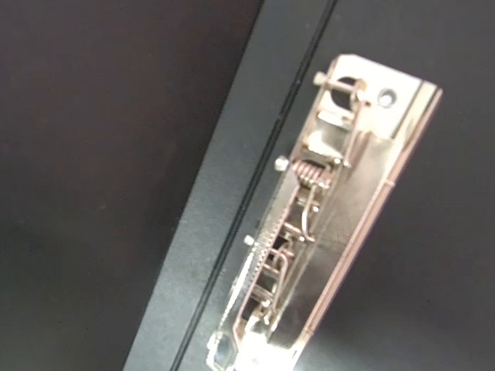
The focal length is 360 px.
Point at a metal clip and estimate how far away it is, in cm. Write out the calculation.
Position in the image: (371, 111)
Edge pixels: (236, 370), (387, 68)
Apparent size = √((387 - 236)² + (370 - 68)²) = 338 px
Physical size ≈ 10.0 cm
Distance = focal length × physical size / apparent size = 360 × 10.0 / 338 = 10.7 cm
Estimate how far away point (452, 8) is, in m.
0.09
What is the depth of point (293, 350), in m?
0.11
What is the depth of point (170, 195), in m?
0.12
